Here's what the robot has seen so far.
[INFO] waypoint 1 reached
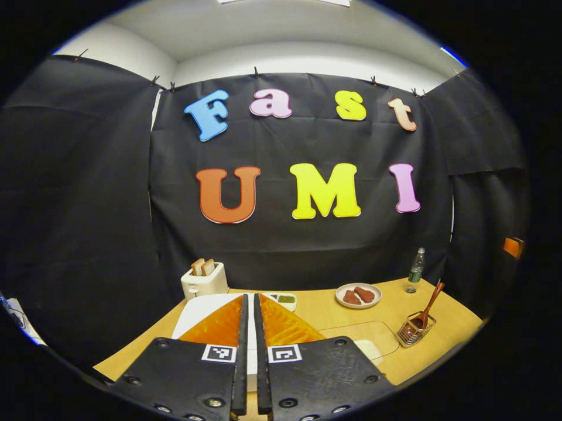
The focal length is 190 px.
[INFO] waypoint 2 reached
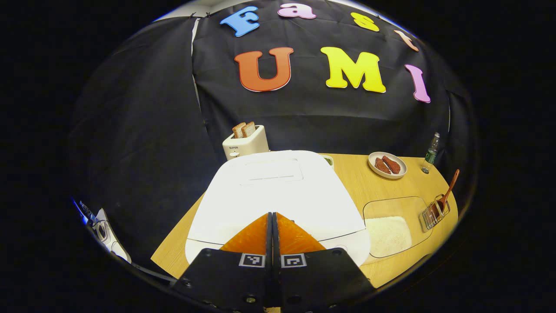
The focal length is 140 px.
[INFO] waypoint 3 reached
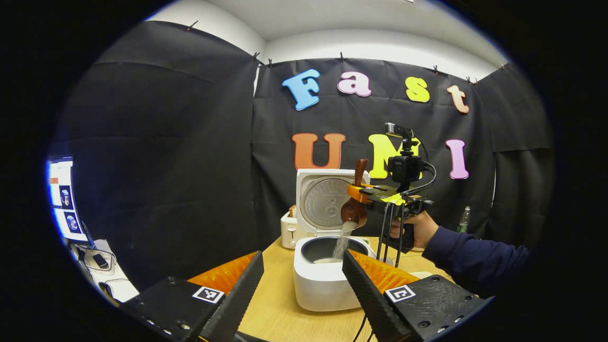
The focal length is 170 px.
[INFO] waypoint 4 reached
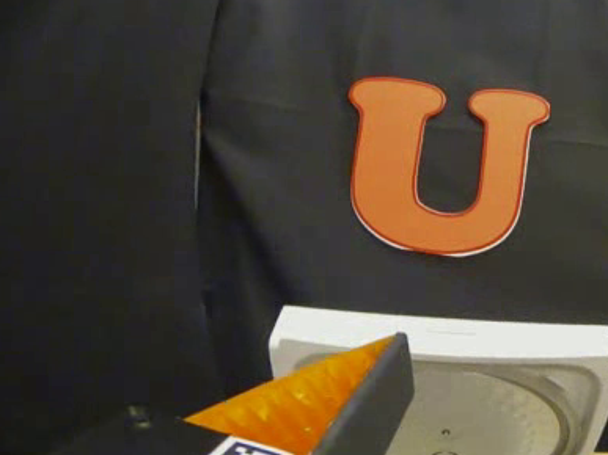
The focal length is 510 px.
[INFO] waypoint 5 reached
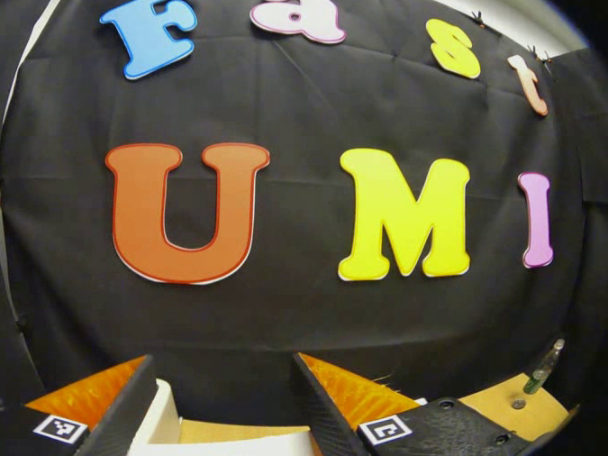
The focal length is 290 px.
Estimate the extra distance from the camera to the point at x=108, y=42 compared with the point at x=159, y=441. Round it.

by 0.16 meters

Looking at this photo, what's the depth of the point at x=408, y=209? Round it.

Its depth is about 0.60 meters.

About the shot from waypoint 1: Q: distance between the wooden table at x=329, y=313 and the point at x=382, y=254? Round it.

Just about 0.50 meters.

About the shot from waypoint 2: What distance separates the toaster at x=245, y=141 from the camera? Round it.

Maybe 0.46 meters.

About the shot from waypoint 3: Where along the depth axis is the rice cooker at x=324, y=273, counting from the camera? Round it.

0.27 meters, roughly.

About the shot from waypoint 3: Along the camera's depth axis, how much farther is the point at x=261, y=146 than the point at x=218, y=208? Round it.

Around 0.22 meters, I think.

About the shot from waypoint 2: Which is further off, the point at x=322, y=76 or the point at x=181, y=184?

The point at x=181, y=184 lies farther out.

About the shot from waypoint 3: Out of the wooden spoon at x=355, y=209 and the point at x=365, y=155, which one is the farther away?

That would be the point at x=365, y=155.

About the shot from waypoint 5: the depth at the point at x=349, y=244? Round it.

The point at x=349, y=244 sits about 0.58 meters away.

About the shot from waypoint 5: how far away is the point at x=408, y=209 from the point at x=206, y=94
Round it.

My estimate is 0.50 meters.

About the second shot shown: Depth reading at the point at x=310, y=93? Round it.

Roughly 0.60 meters.

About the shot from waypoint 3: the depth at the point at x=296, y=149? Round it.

Close to 1.01 meters.

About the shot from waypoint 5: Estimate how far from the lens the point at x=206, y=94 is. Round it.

The camera is 0.50 meters from the point at x=206, y=94.

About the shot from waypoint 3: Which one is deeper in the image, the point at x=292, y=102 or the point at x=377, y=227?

The point at x=292, y=102, it's more distant.

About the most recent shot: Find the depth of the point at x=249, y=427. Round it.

I'd estimate 0.45 meters.

